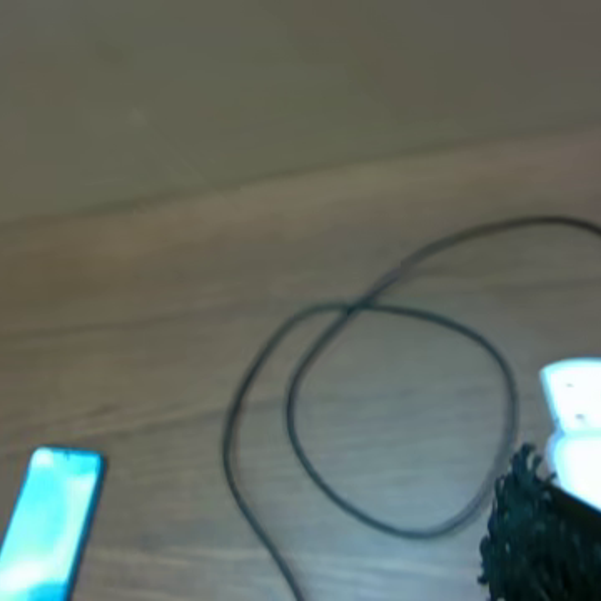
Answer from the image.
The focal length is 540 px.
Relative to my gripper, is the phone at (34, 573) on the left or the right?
Left, as far as I can tell.
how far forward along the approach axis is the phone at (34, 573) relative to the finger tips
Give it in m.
Estimated 0.228 m.
